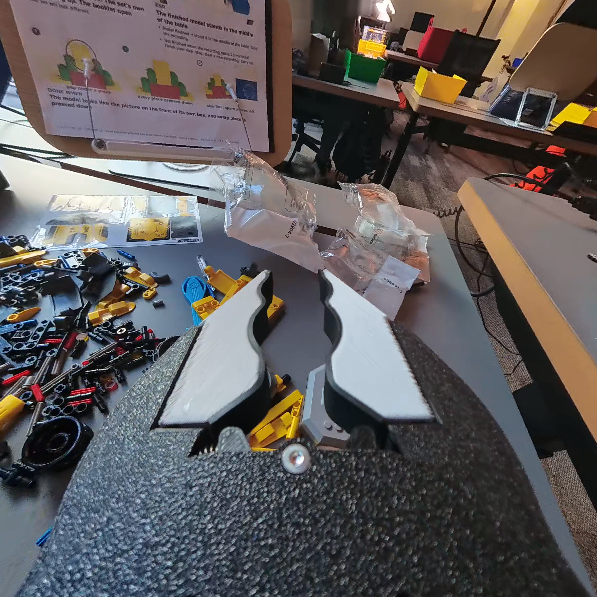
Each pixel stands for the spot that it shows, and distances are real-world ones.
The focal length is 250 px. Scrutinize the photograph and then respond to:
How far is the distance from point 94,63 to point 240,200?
0.256m

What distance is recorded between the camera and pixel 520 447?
0.755 feet

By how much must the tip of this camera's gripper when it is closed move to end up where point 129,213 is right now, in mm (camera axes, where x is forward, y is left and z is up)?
(208, 243, 108)

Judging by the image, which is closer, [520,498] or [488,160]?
[520,498]

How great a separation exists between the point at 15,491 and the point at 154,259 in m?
0.228

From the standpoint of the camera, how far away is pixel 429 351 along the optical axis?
0.274 feet

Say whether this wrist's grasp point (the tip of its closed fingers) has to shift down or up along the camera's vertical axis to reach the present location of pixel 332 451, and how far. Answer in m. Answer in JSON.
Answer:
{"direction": "down", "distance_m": 0.046}

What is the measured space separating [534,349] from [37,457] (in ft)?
1.509

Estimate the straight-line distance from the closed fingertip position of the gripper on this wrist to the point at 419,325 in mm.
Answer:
224

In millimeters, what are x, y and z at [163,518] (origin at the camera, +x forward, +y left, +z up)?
(43, 23, -38)

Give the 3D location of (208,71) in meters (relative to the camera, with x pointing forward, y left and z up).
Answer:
(0.347, 0.125, 0.315)

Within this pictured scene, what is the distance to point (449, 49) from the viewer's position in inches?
98.25

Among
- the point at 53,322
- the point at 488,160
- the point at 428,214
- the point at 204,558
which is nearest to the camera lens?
the point at 204,558

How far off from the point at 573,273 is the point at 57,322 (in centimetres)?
54.1

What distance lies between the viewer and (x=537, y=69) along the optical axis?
1.139 metres

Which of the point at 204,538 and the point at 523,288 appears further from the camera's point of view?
the point at 523,288

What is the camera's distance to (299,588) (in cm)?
3.7

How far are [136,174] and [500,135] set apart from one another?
1.738 metres

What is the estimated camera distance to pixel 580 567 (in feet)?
0.589

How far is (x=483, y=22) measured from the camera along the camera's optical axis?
377.8 cm

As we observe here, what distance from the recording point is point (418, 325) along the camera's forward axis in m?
0.311

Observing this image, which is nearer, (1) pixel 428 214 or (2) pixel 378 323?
(2) pixel 378 323

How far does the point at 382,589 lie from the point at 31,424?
0.251 metres

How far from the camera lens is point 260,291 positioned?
0.378ft

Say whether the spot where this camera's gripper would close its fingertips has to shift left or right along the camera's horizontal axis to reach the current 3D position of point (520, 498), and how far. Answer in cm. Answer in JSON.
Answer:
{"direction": "right", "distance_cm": 4.4}

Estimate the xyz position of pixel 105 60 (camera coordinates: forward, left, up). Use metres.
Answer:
(0.310, 0.239, 0.295)

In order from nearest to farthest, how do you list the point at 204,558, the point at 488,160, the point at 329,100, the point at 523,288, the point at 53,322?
the point at 204,558 < the point at 53,322 < the point at 523,288 < the point at 329,100 < the point at 488,160
